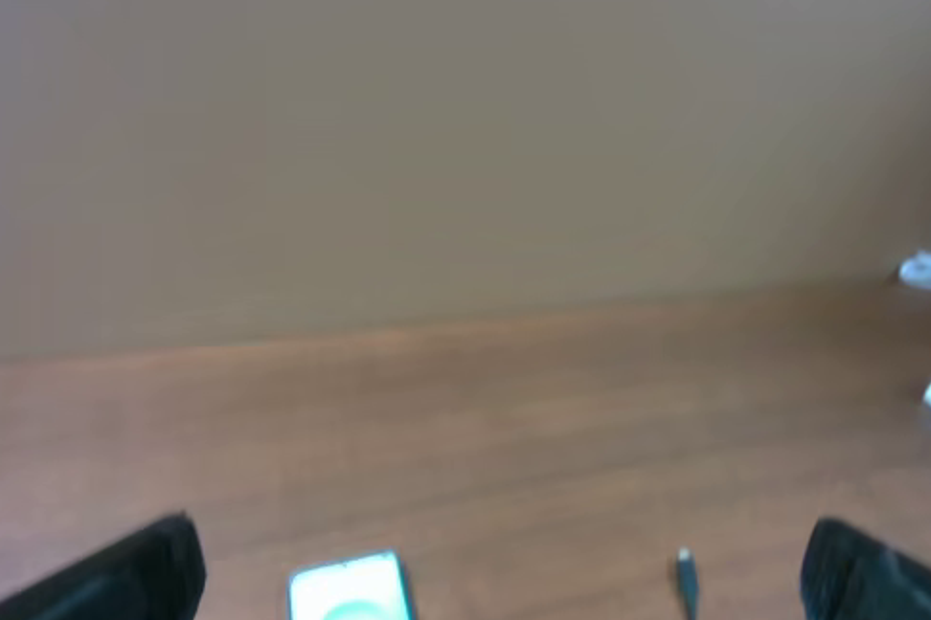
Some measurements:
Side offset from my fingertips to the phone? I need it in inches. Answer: left: 3.8
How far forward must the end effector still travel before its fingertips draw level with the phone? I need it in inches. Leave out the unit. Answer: 7.4
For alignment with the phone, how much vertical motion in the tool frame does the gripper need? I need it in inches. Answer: down: 9.7
